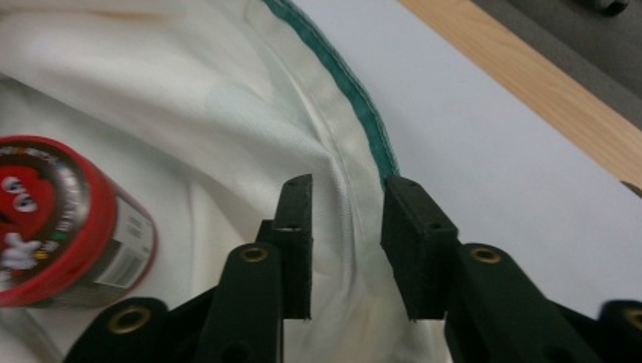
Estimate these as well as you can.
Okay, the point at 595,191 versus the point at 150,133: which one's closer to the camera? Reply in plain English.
Depth-wise, of the point at 595,191 and the point at 150,133, the nearer is the point at 150,133.
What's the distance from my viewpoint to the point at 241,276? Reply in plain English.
Measured from the camera, the point at 241,276 is 6.3cm away.
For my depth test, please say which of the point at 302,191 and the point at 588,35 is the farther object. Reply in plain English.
Of the point at 302,191 and the point at 588,35, the more distant from the viewpoint is the point at 588,35.
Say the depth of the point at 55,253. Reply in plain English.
Measured from the camera, the point at 55,253 is 11.3cm away.
